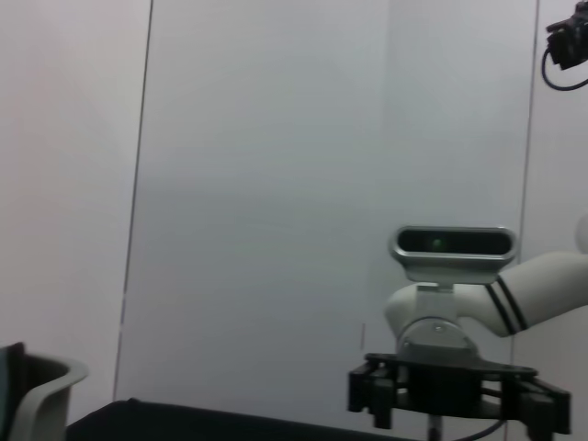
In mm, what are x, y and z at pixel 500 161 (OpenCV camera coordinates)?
(336, -99, 892)

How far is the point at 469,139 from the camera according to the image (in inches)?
35.34

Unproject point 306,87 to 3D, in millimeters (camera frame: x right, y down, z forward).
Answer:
(30, -223, 919)

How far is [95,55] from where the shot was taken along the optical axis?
0.773 meters

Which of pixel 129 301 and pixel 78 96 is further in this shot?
pixel 129 301

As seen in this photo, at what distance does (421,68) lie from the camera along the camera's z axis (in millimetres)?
912

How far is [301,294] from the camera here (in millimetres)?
893

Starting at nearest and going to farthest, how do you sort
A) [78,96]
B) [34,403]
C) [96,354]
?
[34,403], [78,96], [96,354]

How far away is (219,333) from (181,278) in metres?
0.108

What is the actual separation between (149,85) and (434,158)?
18.89 inches

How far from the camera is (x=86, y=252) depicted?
2.596ft

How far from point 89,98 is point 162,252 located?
26.9cm

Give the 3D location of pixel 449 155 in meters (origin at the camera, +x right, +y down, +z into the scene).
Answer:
(0.258, -0.109, 0.897)

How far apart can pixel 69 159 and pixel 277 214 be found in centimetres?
32.4

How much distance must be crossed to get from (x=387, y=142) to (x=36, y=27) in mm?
526

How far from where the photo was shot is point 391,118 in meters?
0.908

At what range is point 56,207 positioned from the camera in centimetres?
71.3

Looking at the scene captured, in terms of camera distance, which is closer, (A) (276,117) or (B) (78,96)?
(B) (78,96)

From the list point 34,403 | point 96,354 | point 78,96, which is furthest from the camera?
point 96,354

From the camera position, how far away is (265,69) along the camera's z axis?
0.925 m

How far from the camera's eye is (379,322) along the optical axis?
2.891 feet

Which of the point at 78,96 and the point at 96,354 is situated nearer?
the point at 78,96

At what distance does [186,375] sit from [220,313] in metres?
0.113
